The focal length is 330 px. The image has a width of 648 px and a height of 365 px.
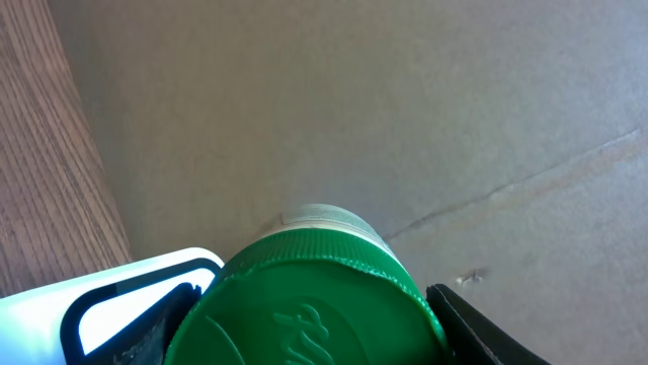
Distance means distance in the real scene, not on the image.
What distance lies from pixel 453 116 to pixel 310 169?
0.363ft

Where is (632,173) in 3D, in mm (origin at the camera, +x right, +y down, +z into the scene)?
(196, -5, 205)

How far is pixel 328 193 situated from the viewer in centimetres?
24.9

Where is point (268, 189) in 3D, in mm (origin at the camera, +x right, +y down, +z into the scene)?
(-41, 6, 260)

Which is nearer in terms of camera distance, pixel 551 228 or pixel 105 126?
pixel 551 228

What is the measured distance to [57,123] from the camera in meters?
0.250

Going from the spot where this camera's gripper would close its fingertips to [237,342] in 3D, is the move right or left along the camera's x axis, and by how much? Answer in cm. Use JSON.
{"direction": "left", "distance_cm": 1.7}

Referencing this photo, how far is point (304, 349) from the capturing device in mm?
69

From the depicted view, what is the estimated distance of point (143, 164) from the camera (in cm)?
28.9

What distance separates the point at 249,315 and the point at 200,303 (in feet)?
0.034

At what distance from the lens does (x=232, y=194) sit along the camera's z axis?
0.267 m

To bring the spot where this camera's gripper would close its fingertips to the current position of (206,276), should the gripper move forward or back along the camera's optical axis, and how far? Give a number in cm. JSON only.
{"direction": "forward", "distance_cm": 9.3}

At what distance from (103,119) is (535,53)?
1.175 ft

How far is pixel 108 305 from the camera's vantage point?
5.65 inches

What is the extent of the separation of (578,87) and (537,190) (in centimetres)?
7.3

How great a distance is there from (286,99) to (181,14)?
13.6 cm

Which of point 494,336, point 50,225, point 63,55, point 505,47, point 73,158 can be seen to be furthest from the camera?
point 63,55

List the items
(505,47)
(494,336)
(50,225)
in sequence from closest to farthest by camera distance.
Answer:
(494,336)
(50,225)
(505,47)

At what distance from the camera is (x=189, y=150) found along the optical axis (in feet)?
0.920

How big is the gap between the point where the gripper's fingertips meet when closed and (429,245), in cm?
15.4

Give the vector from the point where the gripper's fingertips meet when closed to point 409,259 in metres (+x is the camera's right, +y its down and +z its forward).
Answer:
(0.062, 0.020, 0.136)

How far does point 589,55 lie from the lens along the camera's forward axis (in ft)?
0.710

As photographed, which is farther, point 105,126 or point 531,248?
point 105,126

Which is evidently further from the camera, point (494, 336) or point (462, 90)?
point (462, 90)

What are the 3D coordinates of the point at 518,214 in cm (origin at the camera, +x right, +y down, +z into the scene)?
(13.2, 2.2, 21.8)

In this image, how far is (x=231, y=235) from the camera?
0.263 meters

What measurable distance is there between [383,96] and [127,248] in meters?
0.231
